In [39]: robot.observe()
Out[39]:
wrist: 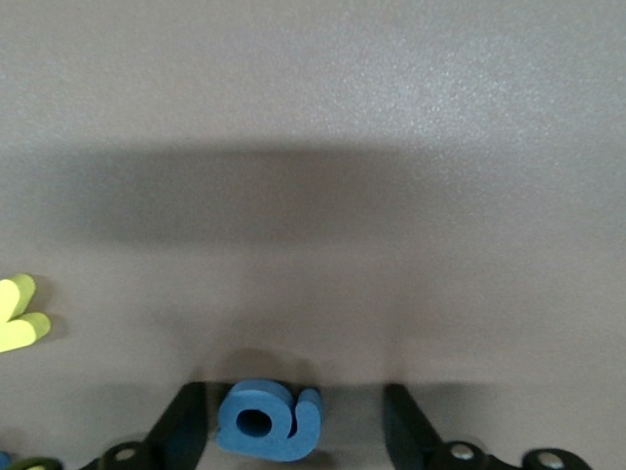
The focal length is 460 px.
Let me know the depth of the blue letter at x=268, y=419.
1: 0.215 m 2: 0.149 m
2
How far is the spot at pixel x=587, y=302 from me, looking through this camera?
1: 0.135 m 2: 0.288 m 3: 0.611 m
1
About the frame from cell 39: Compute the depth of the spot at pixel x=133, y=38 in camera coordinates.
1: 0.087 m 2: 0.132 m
2
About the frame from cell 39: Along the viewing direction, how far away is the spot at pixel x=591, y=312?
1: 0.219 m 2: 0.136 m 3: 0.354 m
2
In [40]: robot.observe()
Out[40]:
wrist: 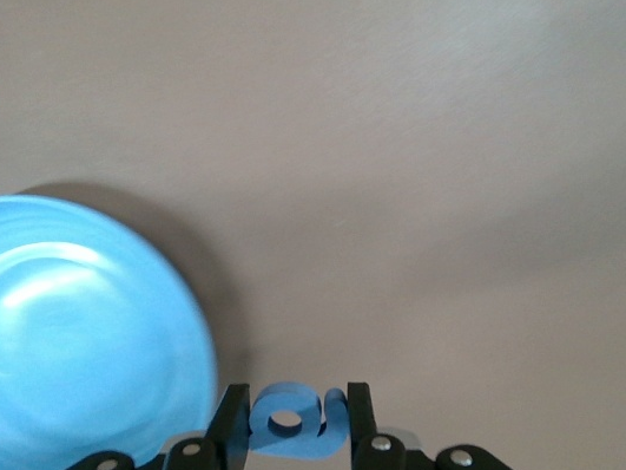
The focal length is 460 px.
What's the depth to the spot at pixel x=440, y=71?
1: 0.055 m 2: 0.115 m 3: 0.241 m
3
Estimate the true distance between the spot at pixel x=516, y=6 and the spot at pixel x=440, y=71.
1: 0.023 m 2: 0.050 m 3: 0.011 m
2
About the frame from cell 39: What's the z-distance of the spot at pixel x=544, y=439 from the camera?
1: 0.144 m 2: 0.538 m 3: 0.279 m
1
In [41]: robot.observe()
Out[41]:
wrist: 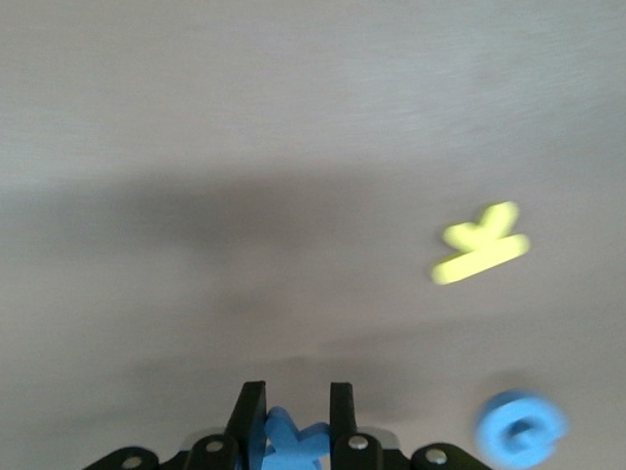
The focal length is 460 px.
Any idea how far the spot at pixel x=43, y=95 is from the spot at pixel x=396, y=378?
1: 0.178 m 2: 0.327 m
1
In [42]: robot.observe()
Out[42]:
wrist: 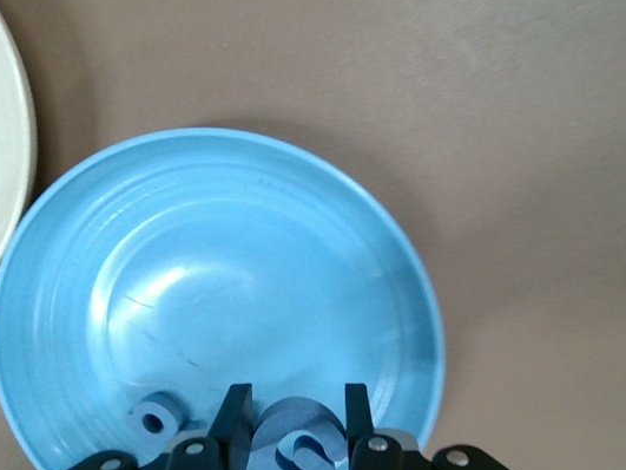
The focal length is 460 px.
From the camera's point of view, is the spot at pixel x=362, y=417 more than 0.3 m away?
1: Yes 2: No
2
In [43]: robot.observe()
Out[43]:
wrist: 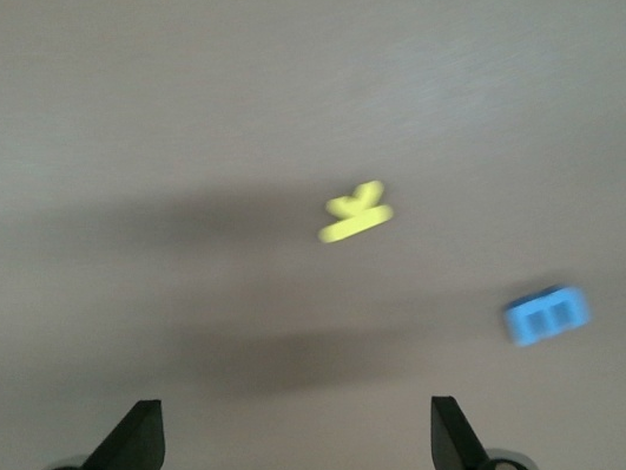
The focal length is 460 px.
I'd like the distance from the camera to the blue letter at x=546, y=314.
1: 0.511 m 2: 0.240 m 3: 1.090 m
2
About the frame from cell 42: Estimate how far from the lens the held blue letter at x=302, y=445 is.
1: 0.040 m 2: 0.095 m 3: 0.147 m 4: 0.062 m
3
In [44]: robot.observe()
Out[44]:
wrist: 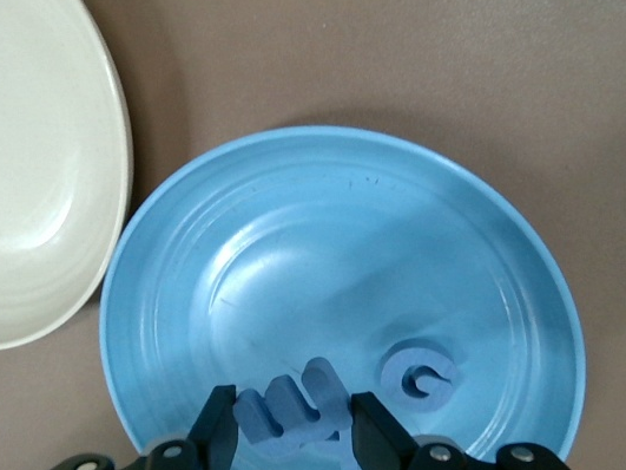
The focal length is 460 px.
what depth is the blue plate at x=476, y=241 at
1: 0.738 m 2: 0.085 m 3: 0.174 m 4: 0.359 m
3
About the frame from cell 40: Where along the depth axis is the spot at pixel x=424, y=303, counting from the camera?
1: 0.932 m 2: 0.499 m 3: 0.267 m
3
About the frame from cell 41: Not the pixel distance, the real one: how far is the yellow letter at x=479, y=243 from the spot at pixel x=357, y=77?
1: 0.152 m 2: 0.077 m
2
